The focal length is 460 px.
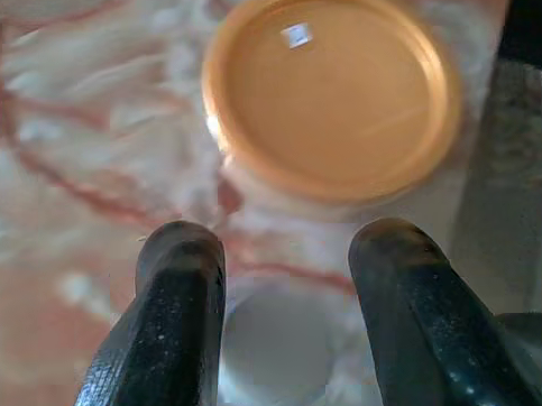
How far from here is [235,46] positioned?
0.746 ft

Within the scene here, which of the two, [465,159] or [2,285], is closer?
[2,285]

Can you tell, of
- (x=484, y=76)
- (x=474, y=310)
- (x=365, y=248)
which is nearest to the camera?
(x=474, y=310)

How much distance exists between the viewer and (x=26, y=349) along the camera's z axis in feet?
0.726

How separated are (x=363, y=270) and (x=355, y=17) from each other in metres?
0.193

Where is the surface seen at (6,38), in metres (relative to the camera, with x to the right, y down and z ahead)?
(-0.170, -0.106, 0.291)

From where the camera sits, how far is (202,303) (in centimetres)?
6.6

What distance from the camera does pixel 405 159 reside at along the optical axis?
0.217 m

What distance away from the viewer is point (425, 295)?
0.222 ft

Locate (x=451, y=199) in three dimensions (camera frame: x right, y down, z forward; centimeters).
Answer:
(10.6, -0.2, 27.1)

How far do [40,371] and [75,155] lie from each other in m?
0.120

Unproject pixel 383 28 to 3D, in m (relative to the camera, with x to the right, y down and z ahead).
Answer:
(0.060, -0.094, 0.250)

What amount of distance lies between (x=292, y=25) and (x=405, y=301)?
205mm

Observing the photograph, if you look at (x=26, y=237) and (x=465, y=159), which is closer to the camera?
(x=26, y=237)

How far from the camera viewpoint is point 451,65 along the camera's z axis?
0.240m

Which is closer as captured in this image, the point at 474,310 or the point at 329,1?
the point at 474,310

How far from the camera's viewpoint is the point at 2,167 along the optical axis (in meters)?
0.256

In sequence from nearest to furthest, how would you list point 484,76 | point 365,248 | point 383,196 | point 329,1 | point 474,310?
point 474,310 < point 365,248 < point 383,196 < point 329,1 < point 484,76

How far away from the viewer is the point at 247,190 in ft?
0.734

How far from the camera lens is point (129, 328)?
6.1 cm

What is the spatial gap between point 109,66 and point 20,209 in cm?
10.4
